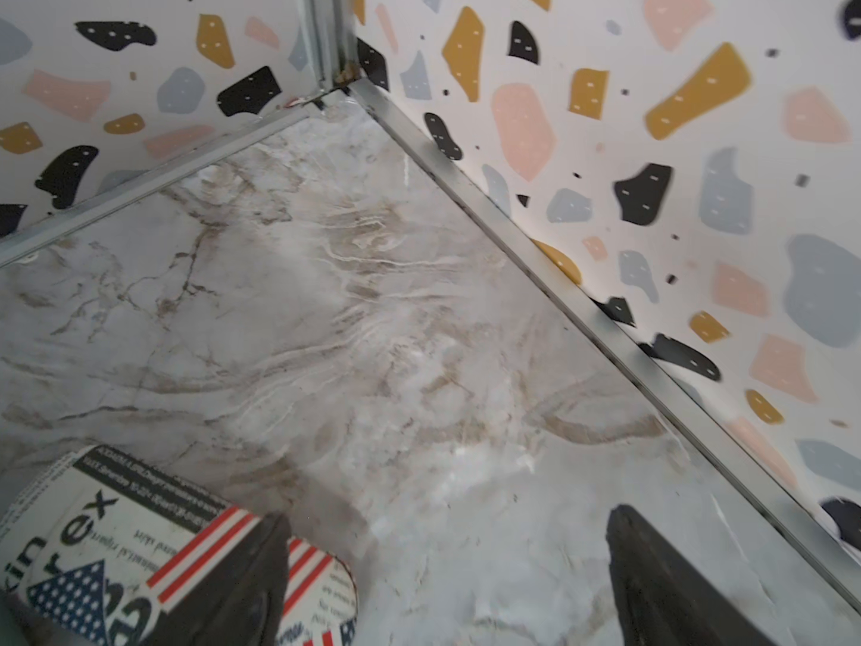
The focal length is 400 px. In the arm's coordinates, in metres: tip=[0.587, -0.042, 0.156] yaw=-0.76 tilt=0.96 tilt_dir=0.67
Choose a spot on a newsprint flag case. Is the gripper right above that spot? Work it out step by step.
Newsprint flag case: pixel (129, 543)
Spot straight below the gripper: (398, 527)
Gap right in the image ≈ -0.116 m
Gap up in the image ≈ -0.006 m
Image right, in the arm's axes = (cos(yaw), sin(yaw)) = (cos(-0.76), sin(-0.76)) = (0.725, -0.689)
Image up, in the arm's axes = (-sin(yaw), cos(yaw)) = (0.689, 0.725)
Move = gap right × image right + gap up × image up = -0.116 × (0.725, -0.689) + (-0.006) × (0.689, 0.725) = (-0.088, 0.076) m
Goal = tip + move = (0.587, -0.042) + (-0.088, 0.076) = (0.499, 0.034) m
Distance to move = √((-0.088)² + 0.076²) = 0.116 m
Lined up (within 0.02 m)? 0.116 ≥ 0.02, so no
